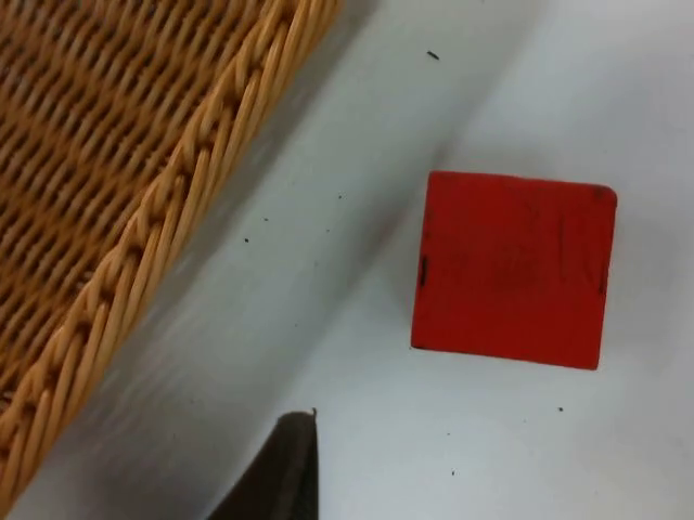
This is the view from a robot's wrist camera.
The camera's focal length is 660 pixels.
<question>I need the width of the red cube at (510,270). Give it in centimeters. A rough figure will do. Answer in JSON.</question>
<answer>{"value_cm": 5}</answer>
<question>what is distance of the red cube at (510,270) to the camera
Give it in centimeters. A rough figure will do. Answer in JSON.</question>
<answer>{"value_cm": 17}</answer>
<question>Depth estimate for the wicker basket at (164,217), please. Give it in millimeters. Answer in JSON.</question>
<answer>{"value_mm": 172}</answer>
